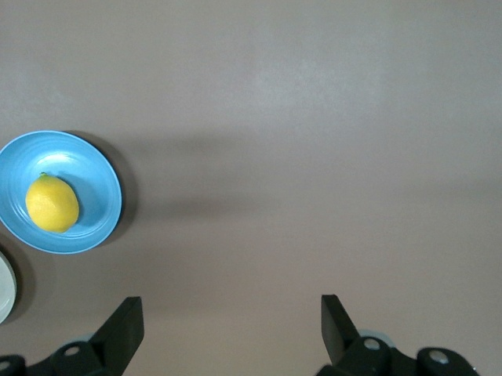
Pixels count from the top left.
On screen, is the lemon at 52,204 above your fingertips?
Yes.
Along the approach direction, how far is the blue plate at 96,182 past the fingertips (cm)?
32.4 centimetres from the fingertips.
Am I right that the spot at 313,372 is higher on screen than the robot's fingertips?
No.
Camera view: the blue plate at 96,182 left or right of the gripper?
Pretty sure it's left.
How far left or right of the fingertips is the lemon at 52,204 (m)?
0.274 metres left, roughly.
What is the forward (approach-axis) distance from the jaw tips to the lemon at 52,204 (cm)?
That'd be 27.3 centimetres.
